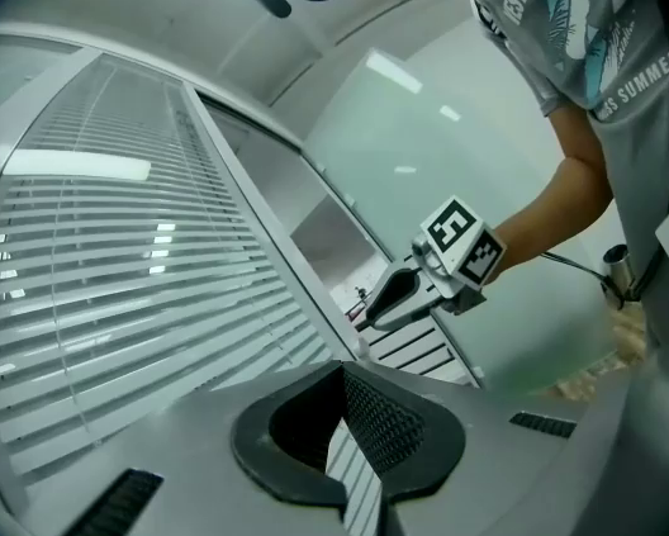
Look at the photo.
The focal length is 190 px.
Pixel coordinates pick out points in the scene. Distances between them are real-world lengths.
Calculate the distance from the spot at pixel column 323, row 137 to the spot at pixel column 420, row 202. ~0.781 meters
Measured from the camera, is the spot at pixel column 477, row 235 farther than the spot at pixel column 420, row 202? no
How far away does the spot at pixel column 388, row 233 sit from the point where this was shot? 1.144 meters or so.
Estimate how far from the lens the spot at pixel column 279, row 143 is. Approximately 1.118 meters.
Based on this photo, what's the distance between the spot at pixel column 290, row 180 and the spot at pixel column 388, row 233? 0.967 meters
